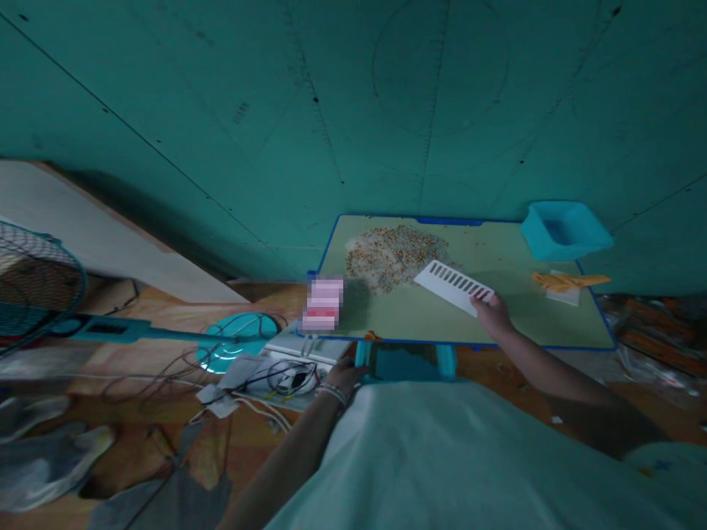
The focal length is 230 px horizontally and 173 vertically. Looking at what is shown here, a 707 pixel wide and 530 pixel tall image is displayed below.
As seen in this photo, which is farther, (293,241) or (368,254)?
(293,241)

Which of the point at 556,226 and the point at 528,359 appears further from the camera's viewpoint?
the point at 556,226

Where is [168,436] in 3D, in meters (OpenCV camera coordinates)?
(-0.645, 0.831, 1.020)

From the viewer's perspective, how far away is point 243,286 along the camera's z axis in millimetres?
1408

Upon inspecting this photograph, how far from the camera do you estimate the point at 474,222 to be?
0.598 metres

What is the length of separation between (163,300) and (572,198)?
1.808 meters

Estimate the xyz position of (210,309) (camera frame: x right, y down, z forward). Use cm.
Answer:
(-70.2, 30.0, 138.9)

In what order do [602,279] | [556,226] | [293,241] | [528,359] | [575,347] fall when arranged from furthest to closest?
[293,241]
[556,226]
[602,279]
[575,347]
[528,359]

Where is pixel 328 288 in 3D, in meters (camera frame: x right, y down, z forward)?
(-0.049, 0.067, 0.516)

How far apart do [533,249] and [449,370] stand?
42.5cm

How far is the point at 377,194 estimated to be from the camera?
60.7cm

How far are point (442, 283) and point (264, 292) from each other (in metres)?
1.122

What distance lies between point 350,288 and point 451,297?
219mm

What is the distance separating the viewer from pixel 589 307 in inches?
15.35

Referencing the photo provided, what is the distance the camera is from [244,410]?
0.964m

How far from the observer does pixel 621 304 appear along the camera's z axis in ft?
2.874

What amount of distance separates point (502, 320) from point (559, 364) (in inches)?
3.98

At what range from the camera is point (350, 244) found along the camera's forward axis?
0.600 meters

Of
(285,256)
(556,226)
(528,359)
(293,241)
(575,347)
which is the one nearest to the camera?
(528,359)

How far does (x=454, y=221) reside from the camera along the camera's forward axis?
23.89 inches

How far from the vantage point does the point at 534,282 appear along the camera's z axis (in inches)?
17.59

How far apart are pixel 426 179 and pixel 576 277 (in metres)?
0.450
